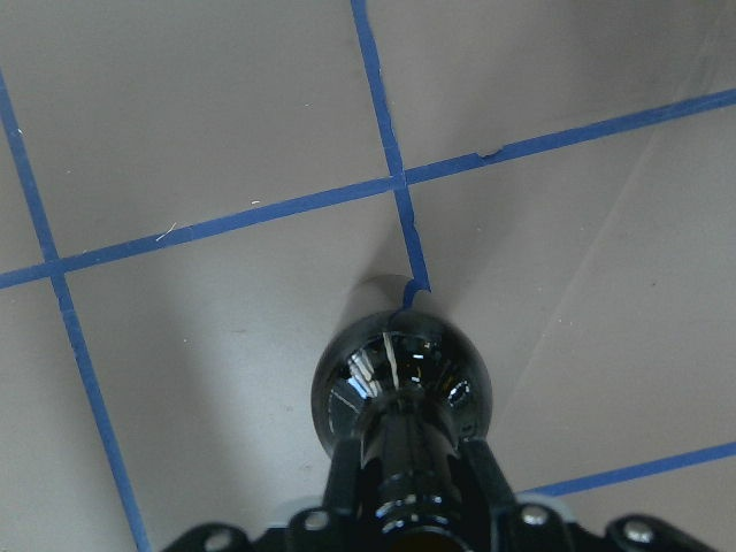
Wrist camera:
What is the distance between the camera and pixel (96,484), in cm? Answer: I'd say 38.1 centimetres.
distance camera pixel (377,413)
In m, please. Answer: The depth is 0.183 metres.
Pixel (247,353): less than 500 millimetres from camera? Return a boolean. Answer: true
